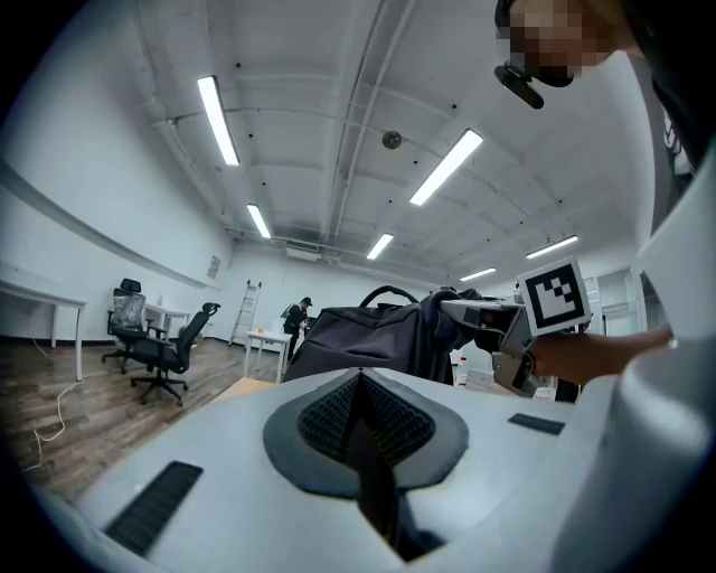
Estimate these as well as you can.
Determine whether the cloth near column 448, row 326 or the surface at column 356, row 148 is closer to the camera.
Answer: the cloth near column 448, row 326
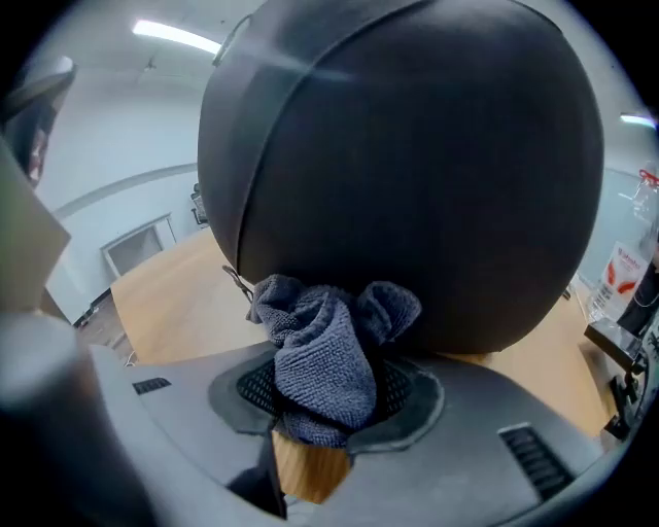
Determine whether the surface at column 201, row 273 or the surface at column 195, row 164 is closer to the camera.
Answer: the surface at column 201, row 273
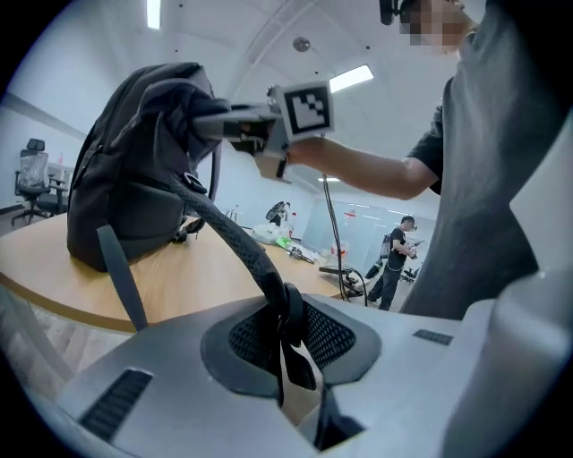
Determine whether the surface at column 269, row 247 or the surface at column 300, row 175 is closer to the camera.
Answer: the surface at column 269, row 247
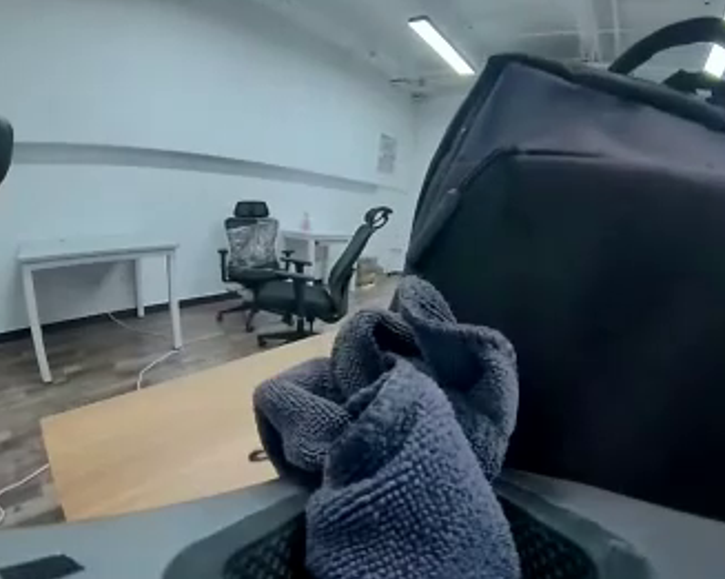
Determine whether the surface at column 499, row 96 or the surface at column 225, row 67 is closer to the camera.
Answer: the surface at column 499, row 96
